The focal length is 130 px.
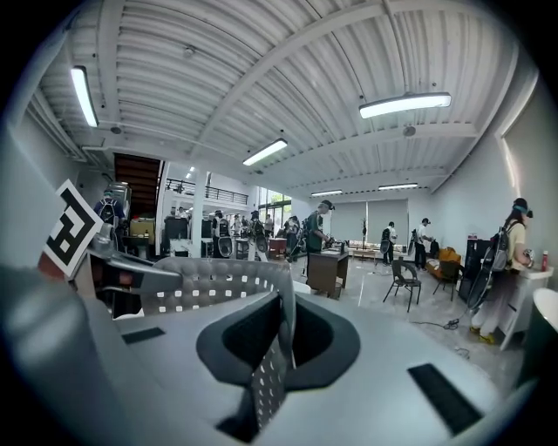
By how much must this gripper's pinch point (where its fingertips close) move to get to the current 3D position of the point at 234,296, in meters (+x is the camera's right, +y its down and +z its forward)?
(-0.072, 0.064, 0.091)

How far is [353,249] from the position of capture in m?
4.24

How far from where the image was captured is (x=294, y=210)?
450.9 centimetres

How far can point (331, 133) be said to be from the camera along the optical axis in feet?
6.38

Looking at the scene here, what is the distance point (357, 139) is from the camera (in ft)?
6.11

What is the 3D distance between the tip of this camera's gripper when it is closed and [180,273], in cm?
15.2

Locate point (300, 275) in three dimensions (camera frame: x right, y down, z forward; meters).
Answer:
(0.426, 1.166, 2.976)

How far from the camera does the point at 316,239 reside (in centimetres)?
225.7

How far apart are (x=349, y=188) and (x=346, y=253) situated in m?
2.47

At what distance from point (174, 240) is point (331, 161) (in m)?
3.85

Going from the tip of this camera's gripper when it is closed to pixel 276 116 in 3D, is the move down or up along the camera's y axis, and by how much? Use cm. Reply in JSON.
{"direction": "up", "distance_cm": 173.0}

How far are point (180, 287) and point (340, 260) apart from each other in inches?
98.71

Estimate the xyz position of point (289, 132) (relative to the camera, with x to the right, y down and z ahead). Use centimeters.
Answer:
(13.4, -164.7, 202.3)

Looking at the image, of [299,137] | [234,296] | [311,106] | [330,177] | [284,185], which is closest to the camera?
[234,296]

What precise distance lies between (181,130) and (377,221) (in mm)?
5774

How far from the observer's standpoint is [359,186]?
352.8 cm

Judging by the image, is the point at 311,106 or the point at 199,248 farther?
the point at 199,248

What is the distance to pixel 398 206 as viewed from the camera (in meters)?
3.58

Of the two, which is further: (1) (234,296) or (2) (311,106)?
(2) (311,106)

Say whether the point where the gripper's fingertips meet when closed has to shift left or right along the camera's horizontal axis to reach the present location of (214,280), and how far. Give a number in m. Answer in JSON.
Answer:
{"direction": "left", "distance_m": 0.101}

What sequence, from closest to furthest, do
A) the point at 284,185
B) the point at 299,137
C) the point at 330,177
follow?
the point at 299,137, the point at 330,177, the point at 284,185

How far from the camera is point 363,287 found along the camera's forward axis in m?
2.19

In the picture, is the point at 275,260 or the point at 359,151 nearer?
the point at 359,151

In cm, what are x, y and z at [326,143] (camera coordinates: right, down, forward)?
(85.8, -161.4, 223.1)

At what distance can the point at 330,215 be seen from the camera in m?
4.42

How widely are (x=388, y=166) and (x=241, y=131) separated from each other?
3.49 m

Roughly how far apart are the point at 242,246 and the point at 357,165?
3.75 m
